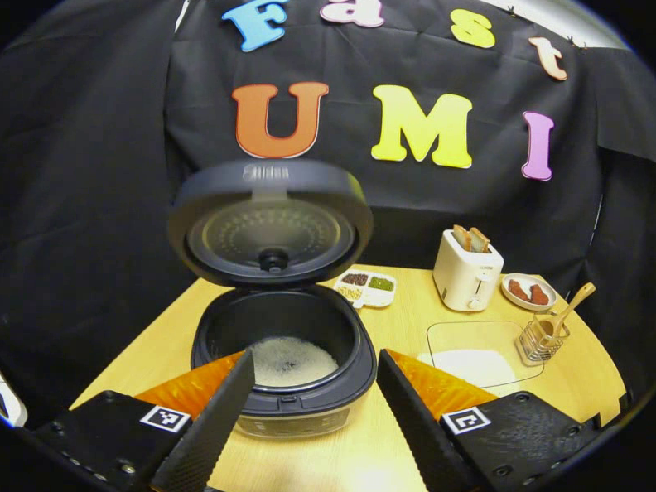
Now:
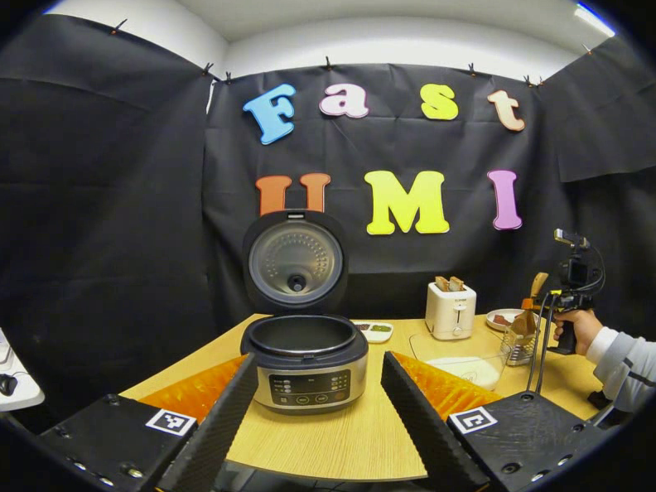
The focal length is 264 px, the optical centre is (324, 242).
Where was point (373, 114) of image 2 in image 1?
[389, 25]
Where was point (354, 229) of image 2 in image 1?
[354, 151]
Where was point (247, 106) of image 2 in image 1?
[227, 15]
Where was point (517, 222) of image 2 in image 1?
[547, 174]
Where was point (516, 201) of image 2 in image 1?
[549, 151]
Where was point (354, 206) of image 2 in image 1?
[356, 123]
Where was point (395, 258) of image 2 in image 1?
[403, 191]
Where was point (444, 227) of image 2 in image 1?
[466, 161]
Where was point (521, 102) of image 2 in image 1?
[564, 55]
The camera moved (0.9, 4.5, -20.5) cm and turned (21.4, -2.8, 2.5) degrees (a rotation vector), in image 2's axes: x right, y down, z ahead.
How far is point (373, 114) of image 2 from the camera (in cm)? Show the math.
Match in image 1: (389, 25)
Lens distortion: too large to triangulate
Estimated depth: about 105.9 cm
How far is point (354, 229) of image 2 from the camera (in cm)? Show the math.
Match in image 1: (354, 151)
Lens distortion: too large to triangulate
Estimated depth: about 105.2 cm
